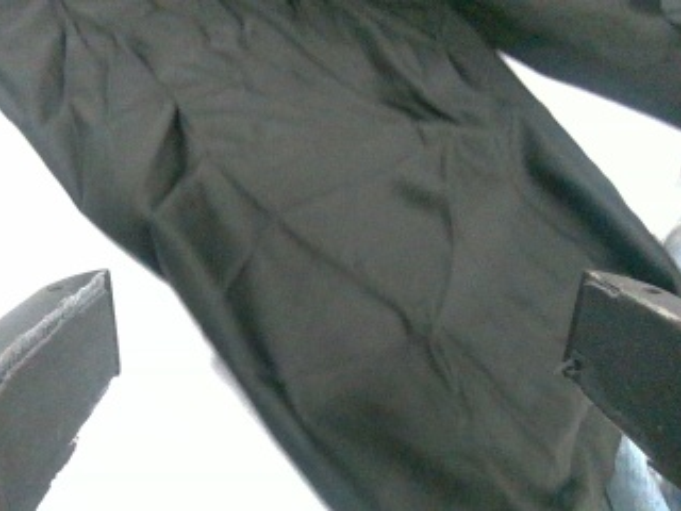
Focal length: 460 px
i need the depth for the point at (405, 213)
Give it in meters. Use a full sentence.
In this image, the depth of the point at (405, 213) is roughly 0.165 m.
The point at (141, 446) and the point at (416, 60): which is further from the camera? Use a full sentence.
As for the point at (141, 446) and the point at (416, 60), the farther away is the point at (416, 60).
Is the point at (520, 335) less than 0.1 m from the camera?
No.
depth of the point at (273, 243)
Give it in meters. Use a full sentence.
By my estimate, the point at (273, 243) is 0.144 m from the camera.
